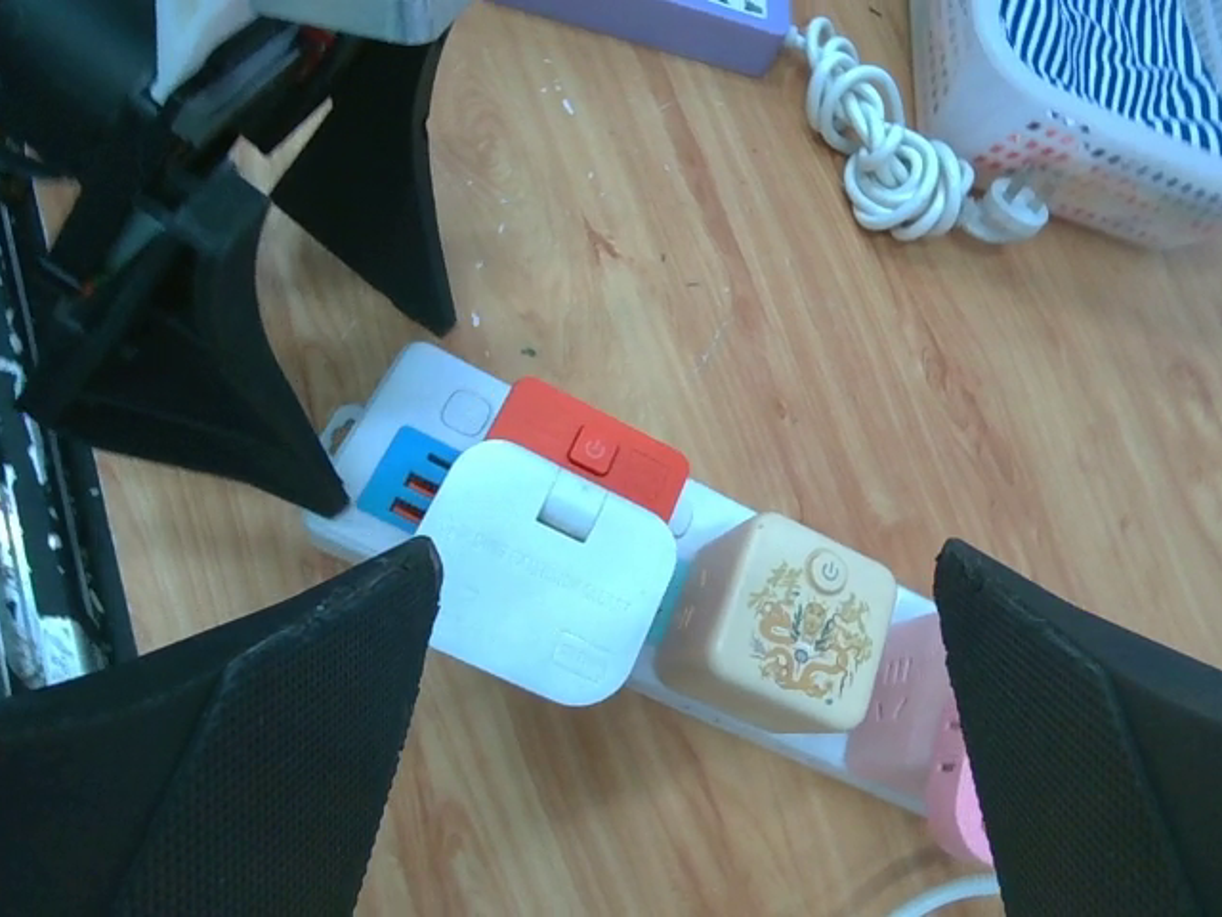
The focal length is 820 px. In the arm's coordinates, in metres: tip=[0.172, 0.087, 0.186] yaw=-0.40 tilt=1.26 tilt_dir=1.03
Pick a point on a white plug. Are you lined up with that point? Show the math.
White plug: at (535, 574)
Going straight down, the gripper lands at: (582, 621)
Error right in the image ≈ -0.013 m
Error up in the image ≈ 0.012 m
Image right, in the arm's axes = (cos(yaw), sin(yaw)) = (cos(-0.40), sin(-0.40)) = (0.921, -0.389)
Image up, in the arm's axes = (-sin(yaw), cos(yaw)) = (0.389, 0.921)
Move = error right × image right + error up × image up = -0.013 × (0.921, -0.389) + 0.012 × (0.389, 0.921) = (-0.007, 0.016) m
New position = tip + move = (0.172, 0.087) + (-0.007, 0.016) = (0.165, 0.103) m
Distance to move = √((-0.007)² + 0.016²) = 0.017 m
Lined up (within 0.02 m)? 0.017 < 0.02, so yes
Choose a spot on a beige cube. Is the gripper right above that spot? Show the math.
Beige cube: at (778, 621)
Going straight down, the gripper lands at: (582, 621)
Error right in the image ≈ 0.065 m
Error up in the image ≈ 0.008 m
Image right, in the arm's axes = (cos(yaw), sin(yaw)) = (cos(-0.40), sin(-0.40)) = (0.921, -0.389)
Image up, in the arm's axes = (-sin(yaw), cos(yaw)) = (0.389, 0.921)
Move = error right × image right + error up × image up = 0.065 × (0.921, -0.389) + 0.008 × (0.389, 0.921) = (0.063, -0.018) m
New position = tip + move = (0.172, 0.087) + (0.063, -0.018) = (0.235, 0.069) m
Distance to move = √(0.063² + (-0.018)²) = 0.066 m
Lined up (within 0.02 m)? 0.066 ≥ 0.02, so no
